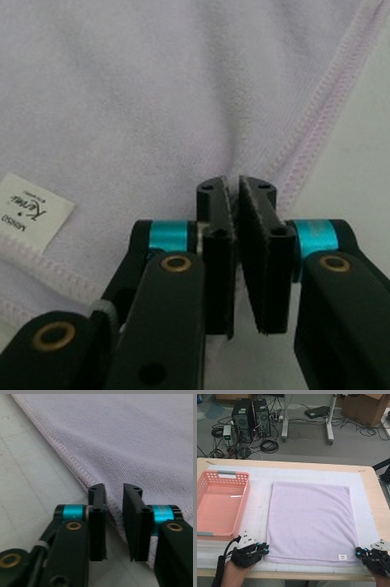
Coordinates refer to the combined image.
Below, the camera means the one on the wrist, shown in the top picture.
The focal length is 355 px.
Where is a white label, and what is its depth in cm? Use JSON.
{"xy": [25, 211], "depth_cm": 12.4}
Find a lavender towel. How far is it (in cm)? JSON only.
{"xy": [96, 98], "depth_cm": 14.6}
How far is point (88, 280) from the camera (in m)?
0.11
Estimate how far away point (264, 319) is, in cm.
7.8
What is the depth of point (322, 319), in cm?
6.1
